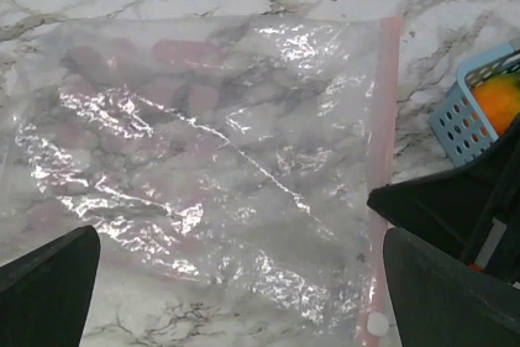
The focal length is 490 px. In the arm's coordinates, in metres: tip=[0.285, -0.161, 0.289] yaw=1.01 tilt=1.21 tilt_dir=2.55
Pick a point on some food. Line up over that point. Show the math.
Food: at (503, 103)
Going straight down, the gripper lands at: (220, 308)
Gap right in the image: about 0.238 m
Gap up in the image: about 0.168 m
Image right, in the arm's axes = (cos(yaw), sin(yaw)) = (cos(1.01), sin(1.01)) = (0.532, 0.847)
Image up, in the arm's axes = (-sin(yaw), cos(yaw)) = (-0.847, 0.532)
Move = gap right * image right + gap up * image up = 0.238 * (0.532, 0.847) + 0.168 * (-0.847, 0.532) = (-0.016, 0.291) m
Target = tip + move = (0.285, -0.161) + (-0.016, 0.291) = (0.269, 0.130) m
Distance to move = sqrt((-0.016)^2 + 0.291^2) = 0.291 m
Already lined up (within 0.02 m)? 0.291 >= 0.02, so no
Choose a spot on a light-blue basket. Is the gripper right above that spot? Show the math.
Light-blue basket: at (465, 122)
Going straight down, the gripper lands at: (220, 308)
Gap right in the image: about 0.206 m
Gap up in the image: about 0.153 m
Image right, in the arm's axes = (cos(yaw), sin(yaw)) = (cos(1.01), sin(1.01)) = (0.532, 0.847)
Image up, in the arm's axes = (-sin(yaw), cos(yaw)) = (-0.847, 0.532)
Move = gap right * image right + gap up * image up = 0.206 * (0.532, 0.847) + 0.153 * (-0.847, 0.532) = (-0.020, 0.256) m
Target = tip + move = (0.285, -0.161) + (-0.020, 0.256) = (0.265, 0.095) m
Distance to move = sqrt((-0.020)^2 + 0.256^2) = 0.257 m
Lined up (within 0.02 m)? 0.257 >= 0.02, so no
